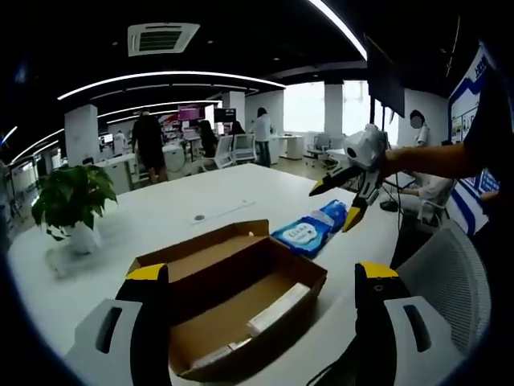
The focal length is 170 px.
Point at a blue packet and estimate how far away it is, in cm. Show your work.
Location: (306, 235)
Edge pixels: (285, 225), (324, 245)
Span in the image = √((324 - 285)² + (245 - 225)²) = 44 px
Physical span ≈ 12.5 cm
Depth = focal length × physical span / span in the image = 170 × 12.5 / 44 = 48.3 cm
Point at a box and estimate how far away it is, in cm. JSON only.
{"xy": [229, 273], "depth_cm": 30.6}
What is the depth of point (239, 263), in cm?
31.9
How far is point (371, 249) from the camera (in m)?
0.412
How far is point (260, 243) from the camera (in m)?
0.348
